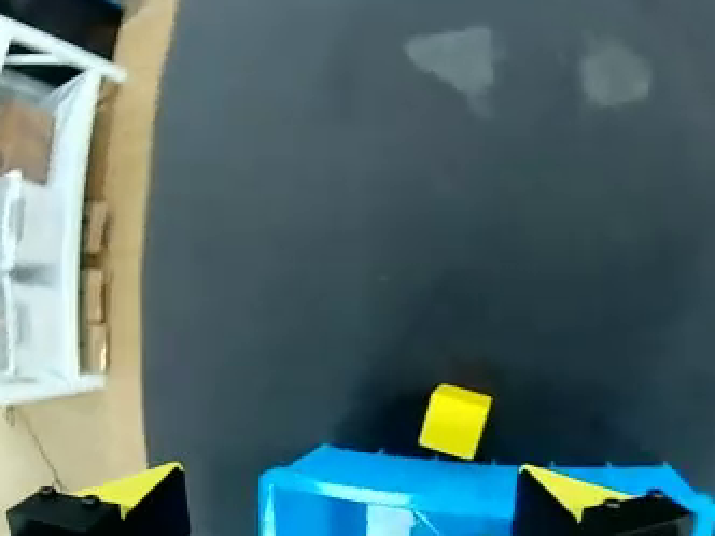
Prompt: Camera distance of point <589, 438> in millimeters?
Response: Approximately 220 millimeters

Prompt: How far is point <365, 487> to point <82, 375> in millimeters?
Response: Approximately 1469 millimeters

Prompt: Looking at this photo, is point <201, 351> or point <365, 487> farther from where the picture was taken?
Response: Point <201, 351>

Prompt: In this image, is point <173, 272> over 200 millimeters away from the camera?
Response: Yes

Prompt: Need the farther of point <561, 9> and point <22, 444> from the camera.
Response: Point <22, 444>

